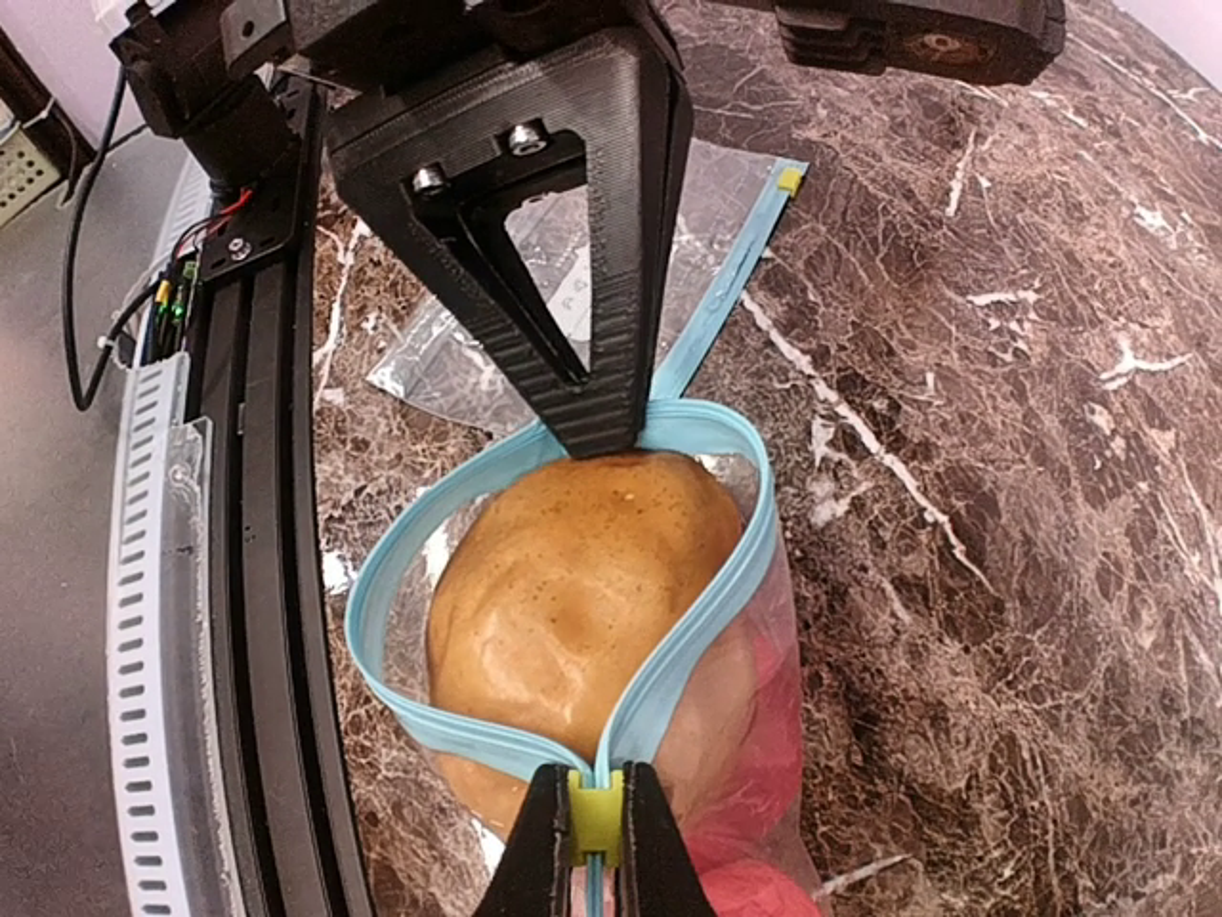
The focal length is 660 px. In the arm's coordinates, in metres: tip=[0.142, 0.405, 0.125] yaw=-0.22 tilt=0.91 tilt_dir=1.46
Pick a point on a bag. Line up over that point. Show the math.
Bag: at (736, 639)
Going straight down, the gripper lands at: (595, 792)
Offset right in the image ≈ 0.023 m
Offset up in the image ≈ 0.025 m
Image right, in the arm's axes = (cos(yaw), sin(yaw)) = (cos(-0.22), sin(-0.22)) = (0.976, -0.218)
Image up, in the arm's axes = (-sin(yaw), cos(yaw)) = (0.218, 0.976)
Move = offset right · image right + offset up · image up = 0.023 · (0.976, -0.218) + 0.025 · (0.218, 0.976) = (0.028, 0.019) m
New position = tip + move = (0.142, 0.405) + (0.028, 0.019) = (0.170, 0.424) m
Distance to move = √(0.028² + 0.019²) = 0.034 m
Lined up to begin with (within 0.02 m)? 0.034 ≥ 0.02, so no
